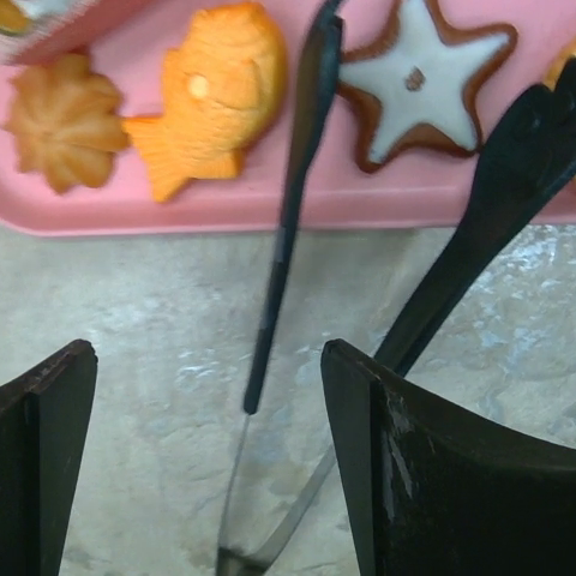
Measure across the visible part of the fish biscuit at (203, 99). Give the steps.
Physical size ≈ 3.4 cm
Edge pixels: (162, 71), (259, 138)
Apparent size = √((259 − 162)² + (138 − 71)²) = 118 px
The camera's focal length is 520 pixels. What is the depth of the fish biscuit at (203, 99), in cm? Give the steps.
Depth = focal length × physical size / apparent size = 520 × 3.4 / 118 = 15.0 cm
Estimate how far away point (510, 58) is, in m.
0.142
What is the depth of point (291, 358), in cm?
19.7
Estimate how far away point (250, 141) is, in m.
0.154
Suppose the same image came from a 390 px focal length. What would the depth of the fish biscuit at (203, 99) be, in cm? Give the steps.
Depth = focal length × physical size / apparent size = 390 × 3.4 / 118 = 11.2 cm
